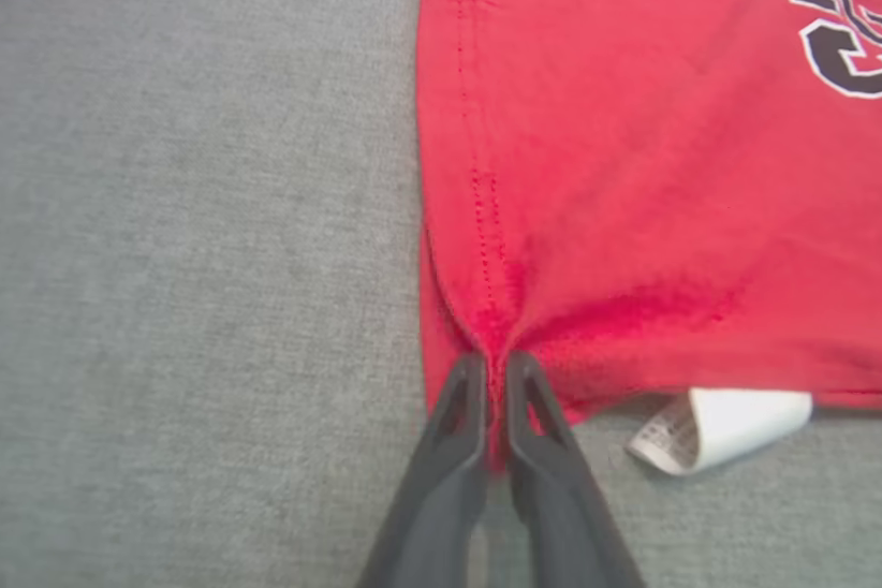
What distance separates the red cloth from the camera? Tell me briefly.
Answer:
Roughly 109 millimetres.
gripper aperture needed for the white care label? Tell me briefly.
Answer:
Best guess: 15 millimetres.
